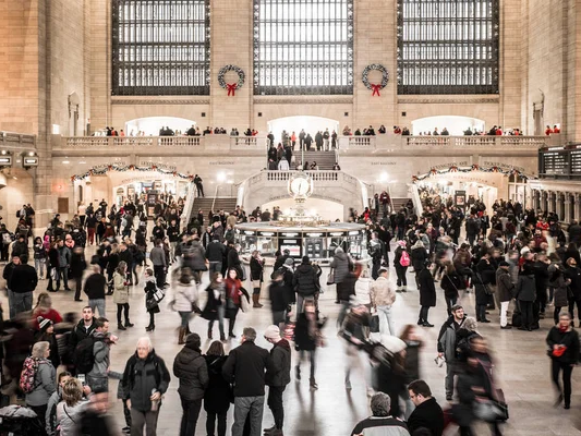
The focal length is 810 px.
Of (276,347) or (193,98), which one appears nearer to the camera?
(276,347)

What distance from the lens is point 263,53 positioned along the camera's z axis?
48084 mm

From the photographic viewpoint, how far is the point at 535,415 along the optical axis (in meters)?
9.88

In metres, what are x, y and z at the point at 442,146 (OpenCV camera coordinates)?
(7.50, -3.53, 39.98)

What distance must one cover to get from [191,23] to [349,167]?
602 inches

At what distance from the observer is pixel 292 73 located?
48.4 m

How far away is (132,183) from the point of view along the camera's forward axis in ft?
154

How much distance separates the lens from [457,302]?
15.8 meters

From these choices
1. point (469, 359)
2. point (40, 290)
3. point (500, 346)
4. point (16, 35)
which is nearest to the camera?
point (469, 359)

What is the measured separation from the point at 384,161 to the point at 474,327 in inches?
1204

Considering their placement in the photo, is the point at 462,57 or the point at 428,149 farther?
the point at 462,57

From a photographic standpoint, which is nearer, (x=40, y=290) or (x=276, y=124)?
(x=40, y=290)

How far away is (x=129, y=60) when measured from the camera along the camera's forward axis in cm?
4852

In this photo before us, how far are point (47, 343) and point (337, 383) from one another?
171 inches

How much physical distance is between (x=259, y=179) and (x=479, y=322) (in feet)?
70.3

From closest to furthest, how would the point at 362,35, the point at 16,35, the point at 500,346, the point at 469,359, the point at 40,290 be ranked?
the point at 469,359, the point at 500,346, the point at 40,290, the point at 16,35, the point at 362,35

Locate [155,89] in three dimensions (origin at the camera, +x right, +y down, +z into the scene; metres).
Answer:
(-8.12, -7.70, 48.75)

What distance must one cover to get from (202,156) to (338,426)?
104ft

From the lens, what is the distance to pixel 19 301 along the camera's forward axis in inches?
576

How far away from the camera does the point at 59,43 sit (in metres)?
41.5

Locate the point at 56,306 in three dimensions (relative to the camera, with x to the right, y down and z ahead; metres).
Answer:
(-5.06, 1.92, 17.53)

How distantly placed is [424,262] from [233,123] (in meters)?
30.9

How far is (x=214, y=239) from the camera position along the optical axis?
71.5 feet
